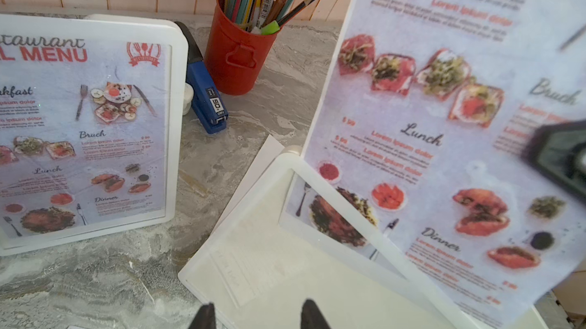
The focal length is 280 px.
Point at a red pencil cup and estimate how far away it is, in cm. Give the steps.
Location: (236, 54)
Edges: (210, 33), (265, 59)
Size in pixels = √((265 - 210)² + (59 - 33)²) = 61 px
Physical size ≈ 8.1 cm
Distance = focal length × physical size / size in pixels = 280 × 8.1 / 61 = 37.2 cm
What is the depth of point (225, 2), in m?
0.36
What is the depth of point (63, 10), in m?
0.41
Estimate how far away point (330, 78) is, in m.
0.15
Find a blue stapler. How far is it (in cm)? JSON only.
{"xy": [211, 112], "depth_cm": 37.0}
